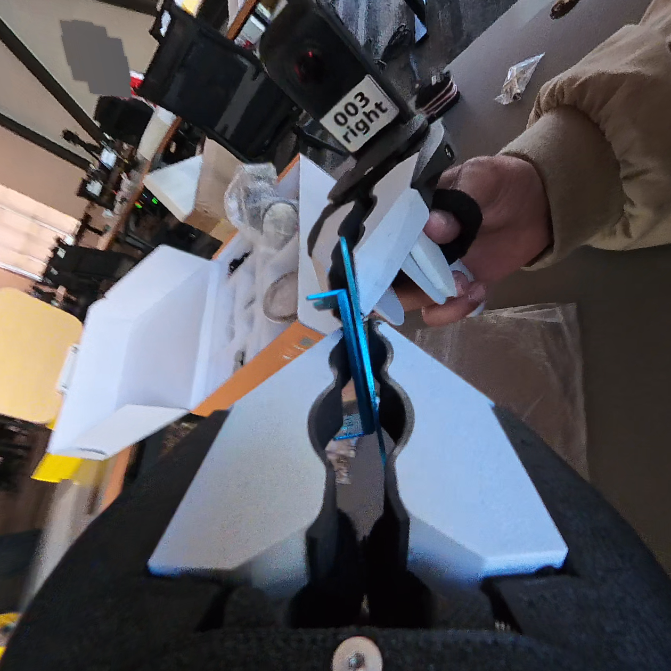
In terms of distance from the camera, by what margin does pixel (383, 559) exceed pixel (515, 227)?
Looks like 3.3 inches.
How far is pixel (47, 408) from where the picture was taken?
It's about 48.6 inches away.
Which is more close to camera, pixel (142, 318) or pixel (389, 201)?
Pixel (389, 201), I think.
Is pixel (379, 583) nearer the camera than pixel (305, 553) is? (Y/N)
N.
